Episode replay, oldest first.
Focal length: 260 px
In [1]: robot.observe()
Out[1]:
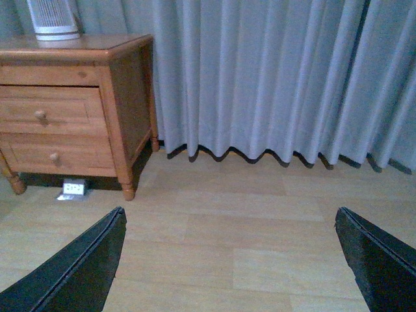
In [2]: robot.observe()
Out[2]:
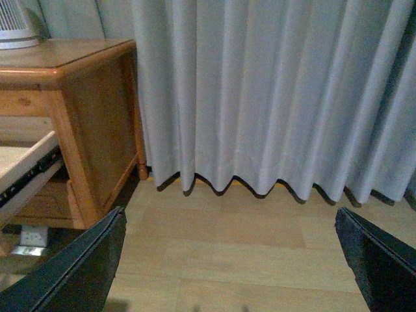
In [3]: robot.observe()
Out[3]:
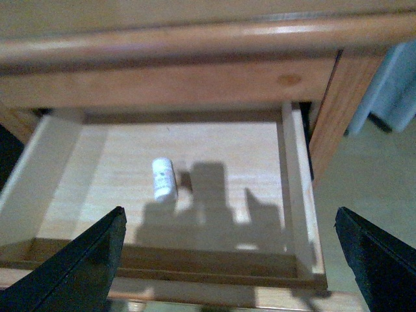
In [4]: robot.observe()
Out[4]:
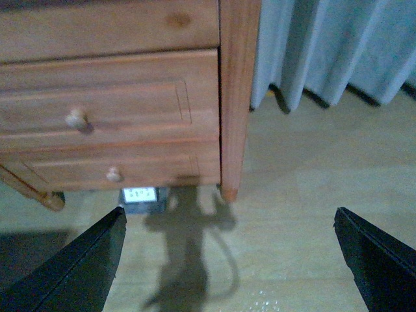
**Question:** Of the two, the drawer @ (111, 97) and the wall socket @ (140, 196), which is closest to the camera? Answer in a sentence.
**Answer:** The drawer is in front.

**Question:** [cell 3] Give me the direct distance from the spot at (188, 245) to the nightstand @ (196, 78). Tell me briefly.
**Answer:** Somewhere around 19.9 centimetres.

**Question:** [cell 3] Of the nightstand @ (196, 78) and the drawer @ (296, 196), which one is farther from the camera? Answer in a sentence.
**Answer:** The drawer is farther.

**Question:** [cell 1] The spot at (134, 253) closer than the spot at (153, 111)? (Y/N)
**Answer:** Y

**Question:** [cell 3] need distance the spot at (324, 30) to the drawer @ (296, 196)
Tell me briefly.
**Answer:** About 16.8 centimetres, straight-line.

